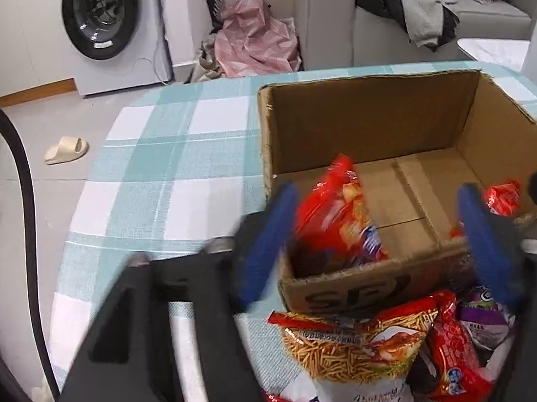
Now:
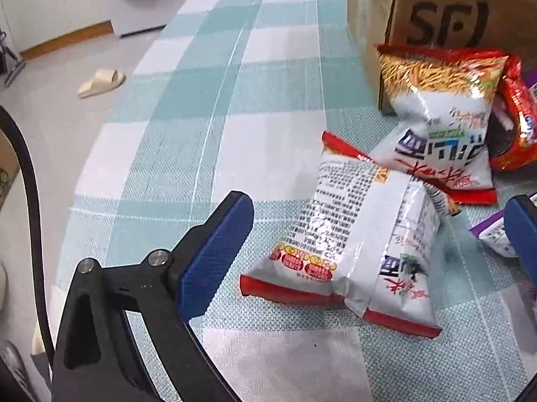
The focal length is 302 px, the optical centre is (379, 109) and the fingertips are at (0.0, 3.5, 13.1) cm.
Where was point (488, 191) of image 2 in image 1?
out of view
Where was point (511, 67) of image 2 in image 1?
[443, 309]
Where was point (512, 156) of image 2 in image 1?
[435, 397]
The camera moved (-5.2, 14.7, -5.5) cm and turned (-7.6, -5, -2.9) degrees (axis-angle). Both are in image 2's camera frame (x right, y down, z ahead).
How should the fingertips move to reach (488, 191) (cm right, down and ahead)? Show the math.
Same point in image 1: out of view, so can't triangulate
Depth ≈ 21.4 cm
Right of the camera ≈ 8.4 cm
Down from the camera ≈ 6.3 cm
From the fingertips = (right, down, depth) - fingertips = (8.4, 6.3, 21.4) - (0.0, 3.5, 13.1) = (8.4, 2.8, 8.3) cm
Between the fingers? no
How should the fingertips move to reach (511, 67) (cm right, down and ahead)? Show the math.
Same point in image 1: (443, 309)
Lens distortion: too large to triangulate
Depth ≈ 22.4 cm
Right of the camera ≈ 10.6 cm
Down from the camera ≈ -3.4 cm
From the fingertips = (right, down, depth) - fingertips = (10.6, -3.4, 22.4) - (0.0, 3.5, 13.1) = (10.6, -6.9, 9.3) cm
Between the fingers? no
